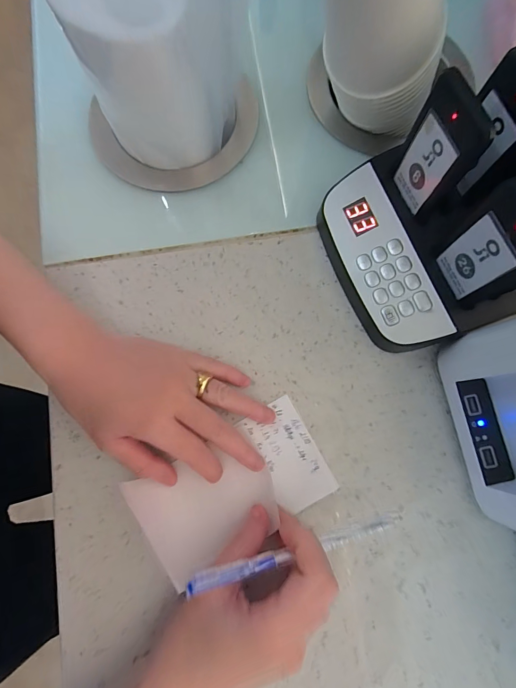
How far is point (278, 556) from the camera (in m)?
0.21
